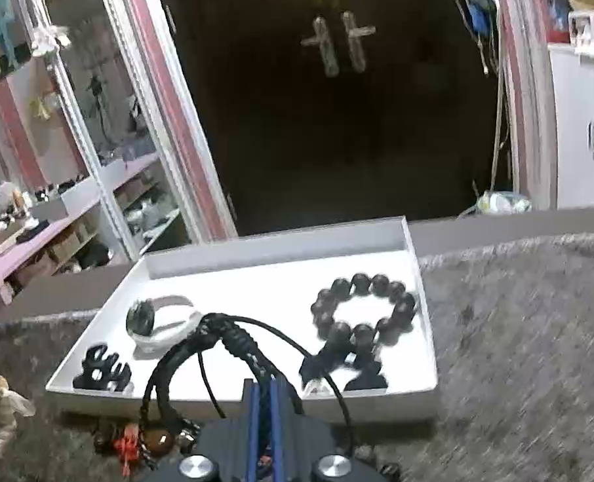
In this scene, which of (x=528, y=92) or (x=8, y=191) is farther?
(x=8, y=191)

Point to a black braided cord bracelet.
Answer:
(208,350)

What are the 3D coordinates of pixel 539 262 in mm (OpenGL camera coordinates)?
(248, -15, -358)

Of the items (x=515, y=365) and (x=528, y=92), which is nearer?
(x=515, y=365)

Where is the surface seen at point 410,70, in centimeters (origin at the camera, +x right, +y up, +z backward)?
(50.4, 75.1, -161.1)

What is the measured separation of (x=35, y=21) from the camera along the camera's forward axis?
1.323m

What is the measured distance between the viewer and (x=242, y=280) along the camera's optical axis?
45.0cm

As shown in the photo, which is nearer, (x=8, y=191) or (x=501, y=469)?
(x=501, y=469)

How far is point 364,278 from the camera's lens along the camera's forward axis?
0.377m

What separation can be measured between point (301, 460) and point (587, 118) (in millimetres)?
1461

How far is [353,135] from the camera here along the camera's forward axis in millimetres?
1792

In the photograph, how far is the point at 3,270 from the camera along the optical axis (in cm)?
110.6

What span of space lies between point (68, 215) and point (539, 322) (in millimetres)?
1654

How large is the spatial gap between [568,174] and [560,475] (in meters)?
1.479

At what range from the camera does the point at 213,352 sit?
349 mm

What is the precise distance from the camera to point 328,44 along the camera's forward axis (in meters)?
1.611

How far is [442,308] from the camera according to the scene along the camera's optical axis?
0.338 meters

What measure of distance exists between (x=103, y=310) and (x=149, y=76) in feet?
4.473
